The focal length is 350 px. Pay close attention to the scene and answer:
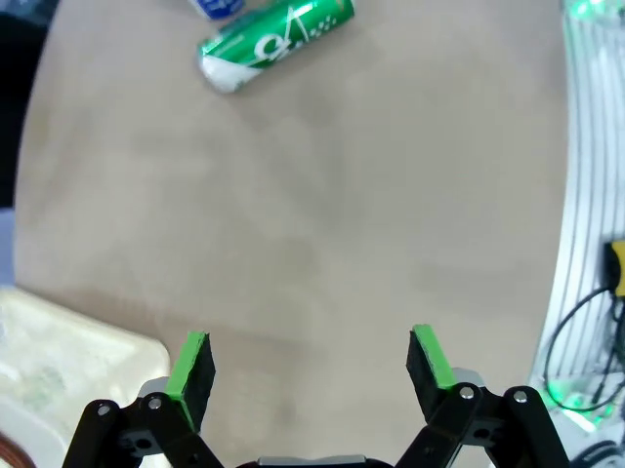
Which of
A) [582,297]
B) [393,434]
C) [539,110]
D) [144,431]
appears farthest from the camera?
[582,297]

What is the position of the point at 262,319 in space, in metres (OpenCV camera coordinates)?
(-0.044, 0.071, 0.309)

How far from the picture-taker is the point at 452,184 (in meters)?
0.288

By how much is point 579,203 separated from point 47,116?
700mm

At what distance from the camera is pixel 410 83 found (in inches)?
11.11

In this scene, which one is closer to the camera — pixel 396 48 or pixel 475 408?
pixel 475 408

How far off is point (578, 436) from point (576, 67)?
55.0 cm

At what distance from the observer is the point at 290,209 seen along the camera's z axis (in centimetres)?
29.9

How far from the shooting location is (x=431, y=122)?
28.4 centimetres

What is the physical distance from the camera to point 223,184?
30.0cm

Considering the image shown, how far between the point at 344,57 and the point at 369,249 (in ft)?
0.562

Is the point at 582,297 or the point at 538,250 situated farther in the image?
the point at 582,297

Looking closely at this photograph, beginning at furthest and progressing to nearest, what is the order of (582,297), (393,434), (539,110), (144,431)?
(582,297), (393,434), (539,110), (144,431)

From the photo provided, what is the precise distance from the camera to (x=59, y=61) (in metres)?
0.298

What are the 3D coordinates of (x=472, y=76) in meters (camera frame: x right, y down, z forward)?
(0.148, -0.150, 0.278)

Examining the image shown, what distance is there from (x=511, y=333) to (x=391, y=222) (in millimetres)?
164

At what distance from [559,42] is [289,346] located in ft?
1.372

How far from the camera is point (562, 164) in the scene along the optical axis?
0.912ft

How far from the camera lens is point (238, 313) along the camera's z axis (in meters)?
0.310

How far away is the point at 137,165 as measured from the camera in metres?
0.303

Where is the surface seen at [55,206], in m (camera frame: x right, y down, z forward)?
(-0.278, -0.037, 0.313)

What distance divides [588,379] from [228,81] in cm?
65.3

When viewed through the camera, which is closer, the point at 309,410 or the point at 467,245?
the point at 467,245
